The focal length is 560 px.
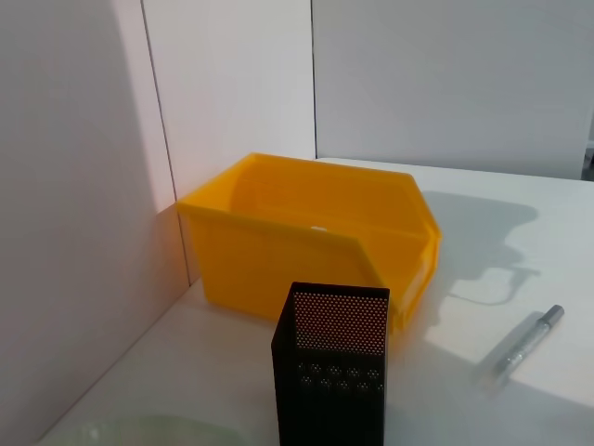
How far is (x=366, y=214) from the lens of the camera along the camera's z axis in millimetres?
579

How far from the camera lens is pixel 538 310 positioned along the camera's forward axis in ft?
1.78

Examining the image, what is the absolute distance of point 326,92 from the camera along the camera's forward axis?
2.901ft

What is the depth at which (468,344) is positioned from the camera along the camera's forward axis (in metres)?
0.51

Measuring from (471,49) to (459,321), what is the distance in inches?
17.06

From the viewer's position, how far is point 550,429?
0.42 m

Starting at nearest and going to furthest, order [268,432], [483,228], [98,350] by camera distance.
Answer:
[268,432]
[98,350]
[483,228]

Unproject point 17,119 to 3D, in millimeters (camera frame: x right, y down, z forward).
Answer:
(-183, -71, 383)

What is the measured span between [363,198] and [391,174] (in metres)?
0.04

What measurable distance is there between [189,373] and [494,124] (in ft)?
1.90

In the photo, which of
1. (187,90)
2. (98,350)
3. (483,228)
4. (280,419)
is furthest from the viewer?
(483,228)

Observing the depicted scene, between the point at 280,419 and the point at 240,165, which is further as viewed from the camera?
the point at 240,165

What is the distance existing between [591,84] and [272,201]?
1.572ft

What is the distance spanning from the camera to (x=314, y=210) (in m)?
0.60

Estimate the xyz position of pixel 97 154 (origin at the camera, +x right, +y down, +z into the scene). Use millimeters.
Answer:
(-155, -57, 459)

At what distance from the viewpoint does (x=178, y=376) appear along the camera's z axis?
49.1cm

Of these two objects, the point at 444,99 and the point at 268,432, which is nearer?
the point at 268,432

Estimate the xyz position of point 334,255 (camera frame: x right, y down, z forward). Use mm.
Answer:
(36, 24, 463)

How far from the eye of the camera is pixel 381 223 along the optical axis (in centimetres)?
57.5

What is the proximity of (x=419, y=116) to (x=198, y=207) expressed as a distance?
1.540 feet

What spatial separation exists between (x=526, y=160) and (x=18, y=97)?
700 millimetres

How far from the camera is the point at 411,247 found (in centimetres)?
56.4

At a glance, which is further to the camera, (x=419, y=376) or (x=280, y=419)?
(x=419, y=376)
